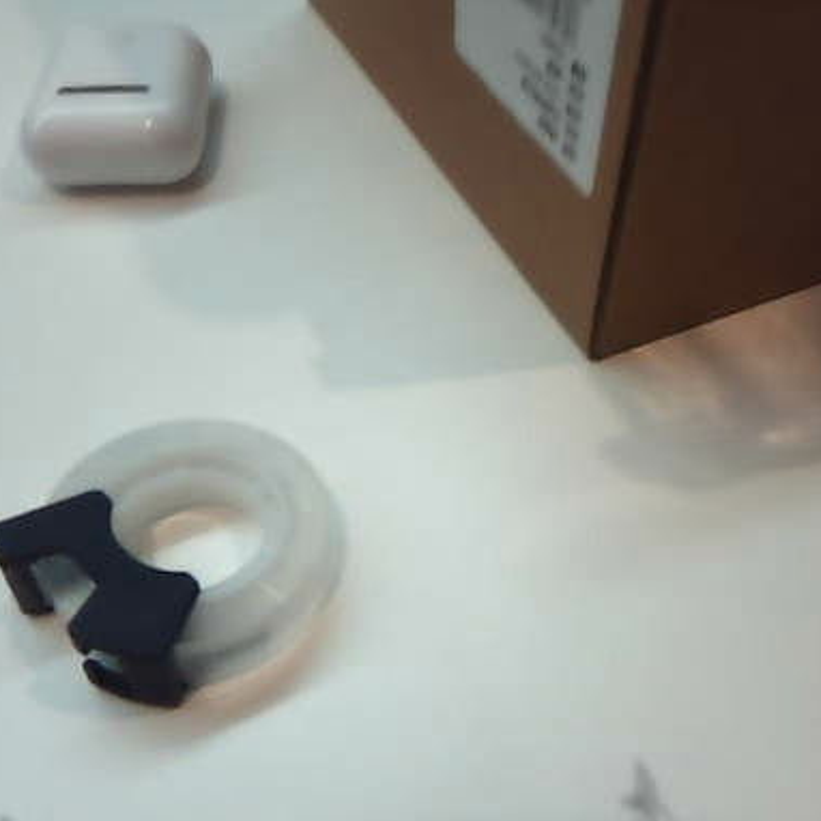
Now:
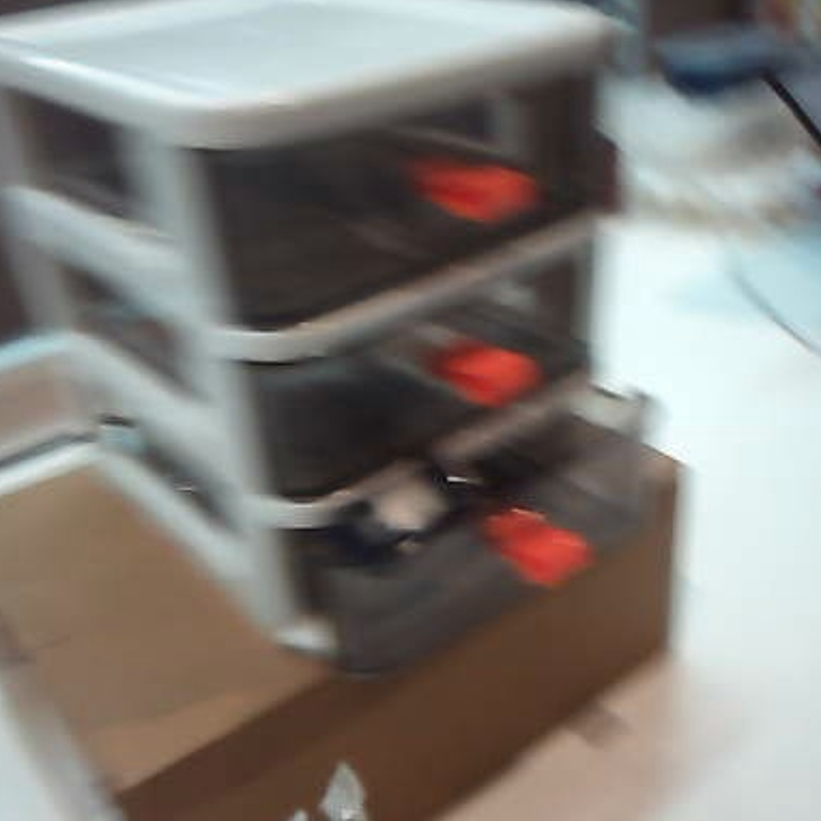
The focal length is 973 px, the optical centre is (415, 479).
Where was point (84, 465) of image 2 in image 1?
out of view
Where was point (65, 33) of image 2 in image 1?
out of view
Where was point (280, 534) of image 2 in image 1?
out of view
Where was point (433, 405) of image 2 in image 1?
out of view
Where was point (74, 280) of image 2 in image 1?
out of view
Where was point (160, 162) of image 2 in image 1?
out of view
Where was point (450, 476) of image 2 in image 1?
out of view
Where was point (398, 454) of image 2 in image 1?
out of view
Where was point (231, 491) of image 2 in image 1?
out of view
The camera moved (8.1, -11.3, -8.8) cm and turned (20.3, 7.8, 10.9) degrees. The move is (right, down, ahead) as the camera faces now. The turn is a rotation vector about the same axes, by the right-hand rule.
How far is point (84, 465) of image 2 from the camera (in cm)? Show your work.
Match in image 1: out of view, so can't triangulate
Depth ≈ 38.8 cm
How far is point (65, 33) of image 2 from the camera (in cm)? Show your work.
Match in image 1: out of view, so can't triangulate
Depth ≈ 28.5 cm
